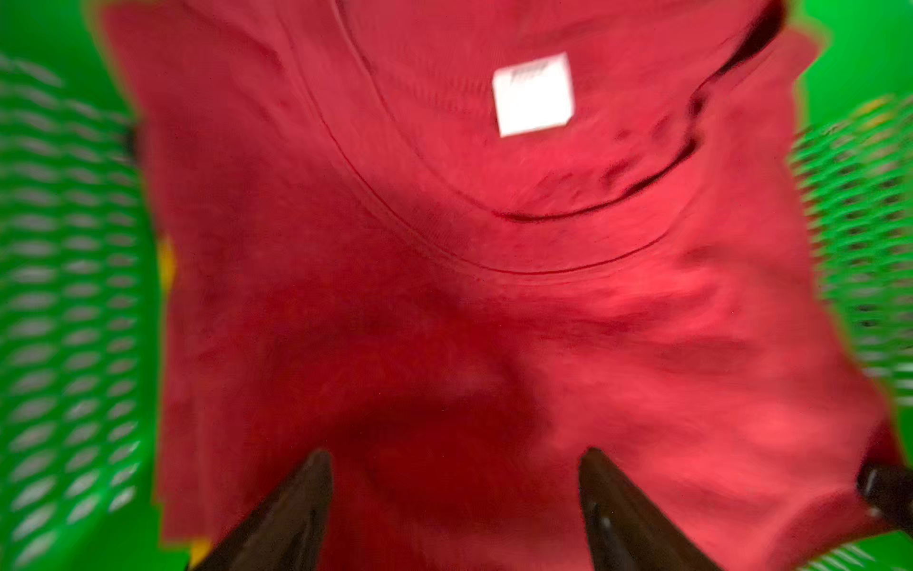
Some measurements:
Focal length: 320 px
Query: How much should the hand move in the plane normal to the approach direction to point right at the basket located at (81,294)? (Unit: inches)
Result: left by 4.7 in, up by 1.5 in
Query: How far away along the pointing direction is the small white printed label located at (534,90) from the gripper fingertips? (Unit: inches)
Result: 2.7 in
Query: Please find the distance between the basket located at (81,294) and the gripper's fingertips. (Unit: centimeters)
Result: 12.8 cm
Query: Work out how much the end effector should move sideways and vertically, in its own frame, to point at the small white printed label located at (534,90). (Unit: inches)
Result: right by 1.1 in, up by 3.7 in
